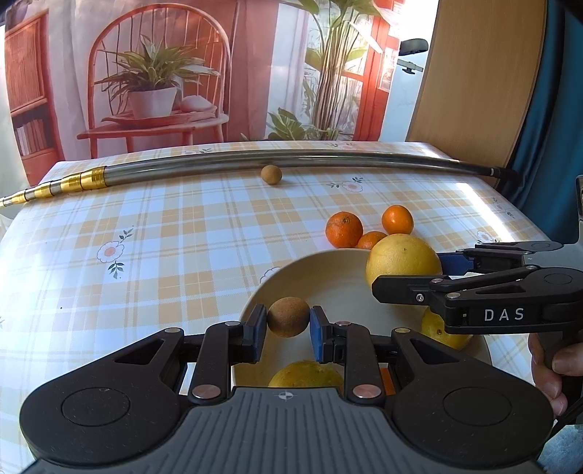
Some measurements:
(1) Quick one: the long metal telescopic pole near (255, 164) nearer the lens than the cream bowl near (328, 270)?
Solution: No.
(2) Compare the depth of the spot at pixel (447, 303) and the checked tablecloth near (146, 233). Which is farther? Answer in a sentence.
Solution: The checked tablecloth near (146, 233) is deeper.
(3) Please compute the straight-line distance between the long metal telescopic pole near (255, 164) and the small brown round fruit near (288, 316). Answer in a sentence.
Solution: I get 0.28 m.
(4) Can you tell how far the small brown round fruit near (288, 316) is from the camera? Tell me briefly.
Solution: Around 0.15 m.
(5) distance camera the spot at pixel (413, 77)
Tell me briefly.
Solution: Approximately 0.85 m.
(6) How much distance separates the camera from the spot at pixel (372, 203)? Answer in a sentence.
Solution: The spot at pixel (372, 203) sits about 0.35 m away.
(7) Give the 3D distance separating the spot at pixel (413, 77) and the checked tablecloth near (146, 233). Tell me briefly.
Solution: Around 1.11 m.
